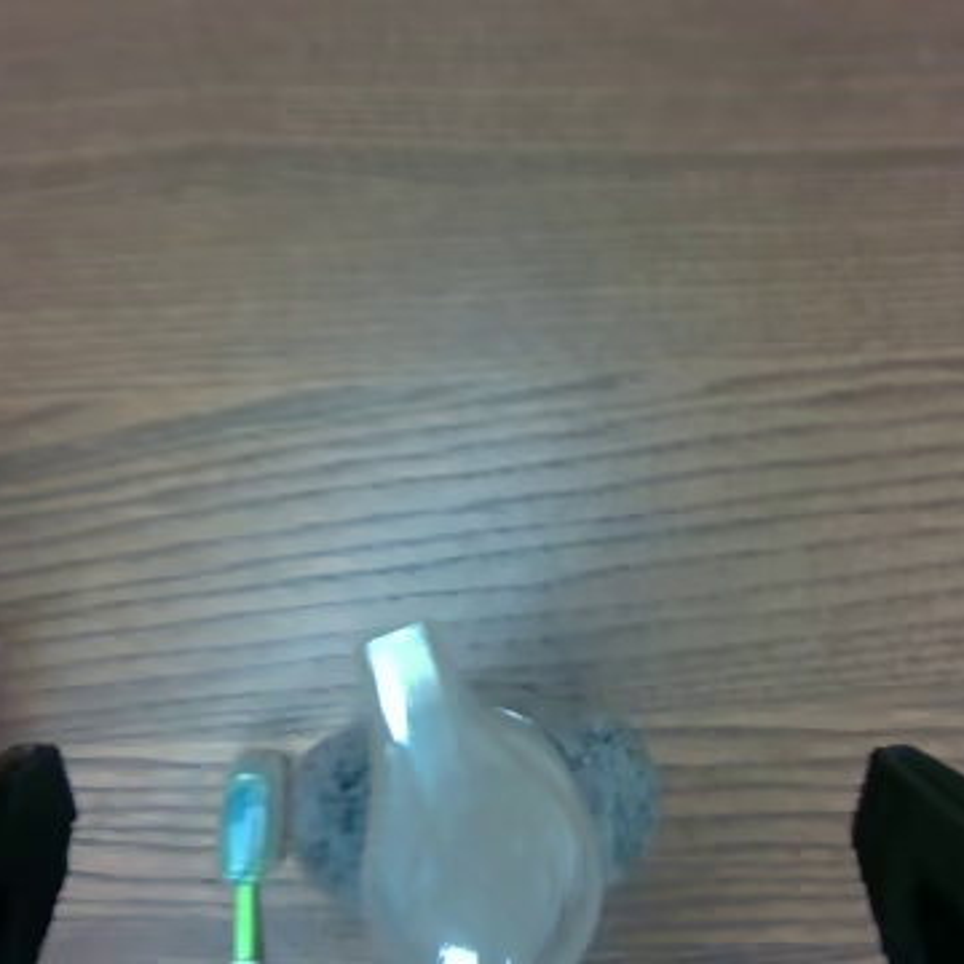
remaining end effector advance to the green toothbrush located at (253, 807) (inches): 4.9
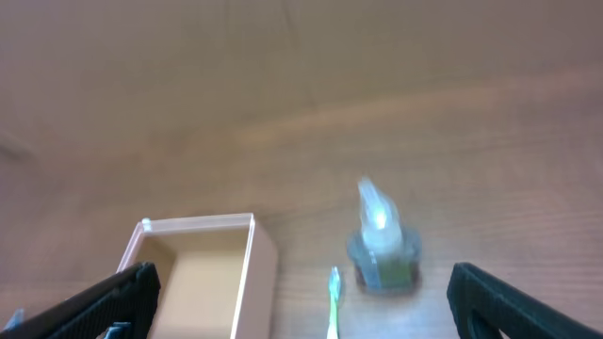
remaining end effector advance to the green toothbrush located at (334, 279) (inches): 10.0
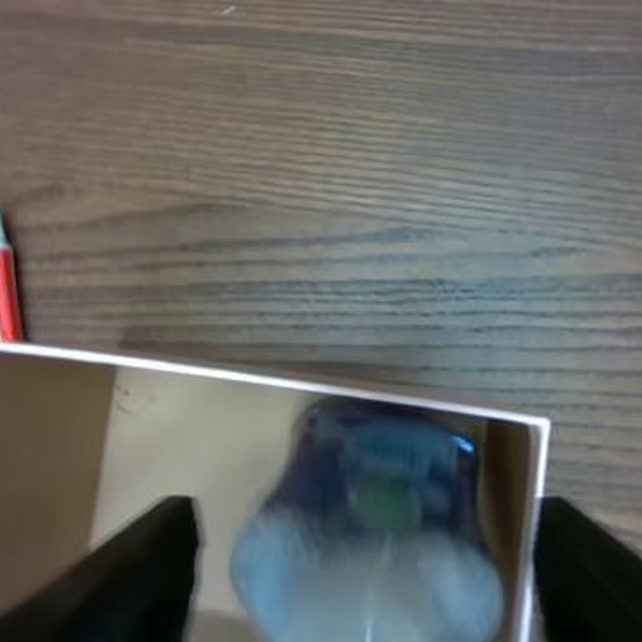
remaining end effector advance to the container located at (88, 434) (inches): 5.7
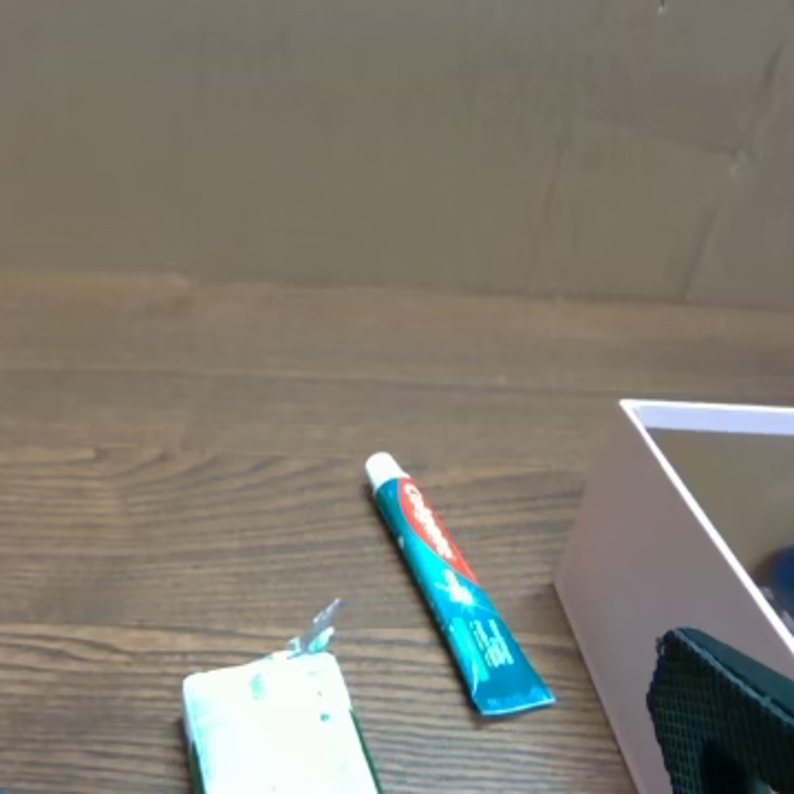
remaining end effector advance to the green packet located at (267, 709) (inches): 3.9
